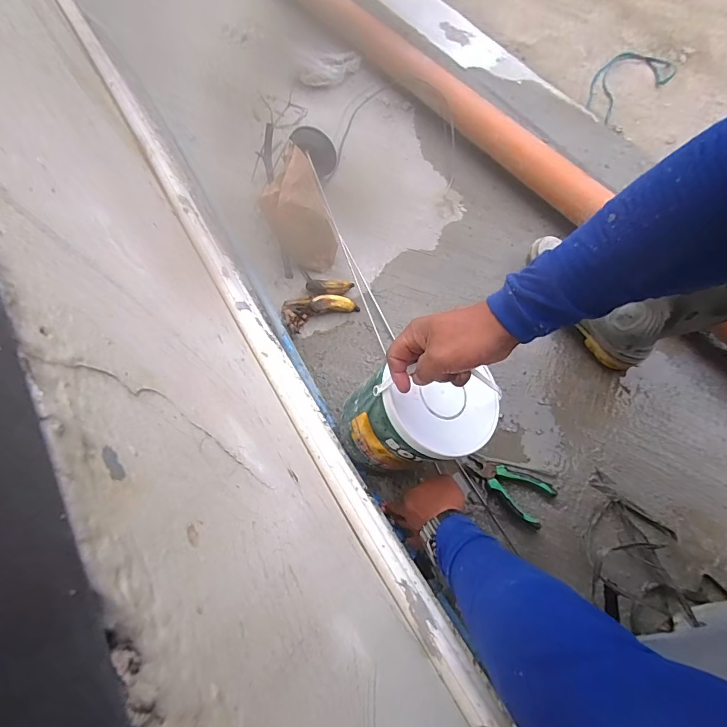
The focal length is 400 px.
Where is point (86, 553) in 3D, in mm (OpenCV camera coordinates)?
(-44, 30, 63)

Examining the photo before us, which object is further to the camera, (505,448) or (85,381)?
(505,448)

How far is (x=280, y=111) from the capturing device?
3.568 ft

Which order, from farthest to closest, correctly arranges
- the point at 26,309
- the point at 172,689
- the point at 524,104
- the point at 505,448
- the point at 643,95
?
1. the point at 643,95
2. the point at 524,104
3. the point at 505,448
4. the point at 26,309
5. the point at 172,689

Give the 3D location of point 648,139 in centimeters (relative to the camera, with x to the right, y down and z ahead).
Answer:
(91.7, -72.2, 129.8)

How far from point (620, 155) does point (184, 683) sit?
1.27m

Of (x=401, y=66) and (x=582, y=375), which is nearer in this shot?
(x=582, y=375)

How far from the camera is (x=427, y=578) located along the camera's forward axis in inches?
25.12

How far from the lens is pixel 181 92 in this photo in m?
1.08

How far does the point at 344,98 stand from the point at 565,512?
1115 millimetres

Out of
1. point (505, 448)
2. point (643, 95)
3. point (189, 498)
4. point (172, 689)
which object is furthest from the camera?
point (643, 95)

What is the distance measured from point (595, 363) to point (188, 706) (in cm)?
87.7

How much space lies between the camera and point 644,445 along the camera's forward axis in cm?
72.2

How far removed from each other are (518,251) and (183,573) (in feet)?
3.09

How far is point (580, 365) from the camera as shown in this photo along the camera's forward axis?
0.80 meters

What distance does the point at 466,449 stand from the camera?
1.729 ft

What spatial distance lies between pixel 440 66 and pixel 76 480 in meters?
1.24

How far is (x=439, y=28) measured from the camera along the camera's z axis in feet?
3.89

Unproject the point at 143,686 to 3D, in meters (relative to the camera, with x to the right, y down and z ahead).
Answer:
(-0.034, 0.050, 0.062)

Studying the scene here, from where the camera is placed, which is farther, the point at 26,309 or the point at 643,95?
the point at 643,95

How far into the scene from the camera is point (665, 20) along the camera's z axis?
4.923 ft

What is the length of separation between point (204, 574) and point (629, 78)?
1.90 metres

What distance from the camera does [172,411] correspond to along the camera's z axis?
0.454 ft
